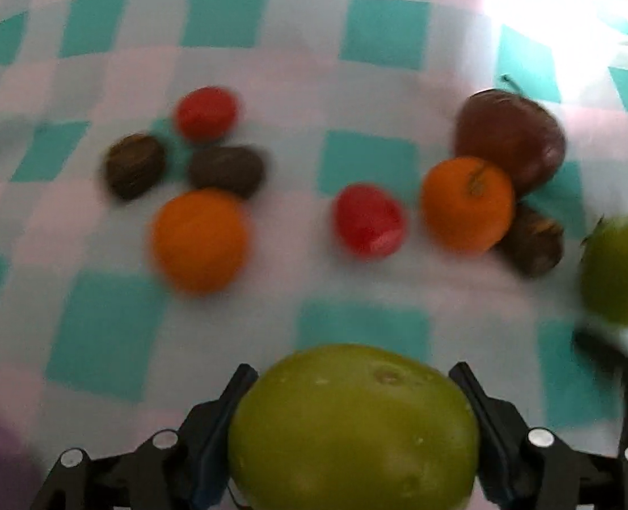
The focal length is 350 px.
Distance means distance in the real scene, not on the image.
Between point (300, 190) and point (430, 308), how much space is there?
7.8 cm

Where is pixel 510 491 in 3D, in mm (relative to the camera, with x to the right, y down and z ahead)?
(42, 51, 54)

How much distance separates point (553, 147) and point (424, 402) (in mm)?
122

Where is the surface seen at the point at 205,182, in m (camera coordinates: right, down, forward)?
(-0.044, -0.030, 0.135)

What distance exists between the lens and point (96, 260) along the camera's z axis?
0.14 m

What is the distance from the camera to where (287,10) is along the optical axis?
0.18 metres

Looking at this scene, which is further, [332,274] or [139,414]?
[332,274]

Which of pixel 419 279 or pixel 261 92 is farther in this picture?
pixel 261 92

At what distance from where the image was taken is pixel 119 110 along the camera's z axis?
182 mm

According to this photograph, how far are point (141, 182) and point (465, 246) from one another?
0.466 ft

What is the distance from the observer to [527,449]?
0.201ft

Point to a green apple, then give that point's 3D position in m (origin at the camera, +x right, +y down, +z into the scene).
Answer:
(353, 448), at (0.007, 0.039, 0.063)

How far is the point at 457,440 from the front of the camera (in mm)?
68

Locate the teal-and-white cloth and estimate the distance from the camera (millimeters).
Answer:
(356, 39), 181 millimeters

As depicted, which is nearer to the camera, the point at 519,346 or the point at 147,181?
the point at 519,346

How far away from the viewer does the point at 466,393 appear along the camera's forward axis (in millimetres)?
87

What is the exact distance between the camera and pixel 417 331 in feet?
0.41

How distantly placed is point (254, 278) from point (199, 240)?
0.101 feet

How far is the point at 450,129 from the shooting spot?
0.604 ft
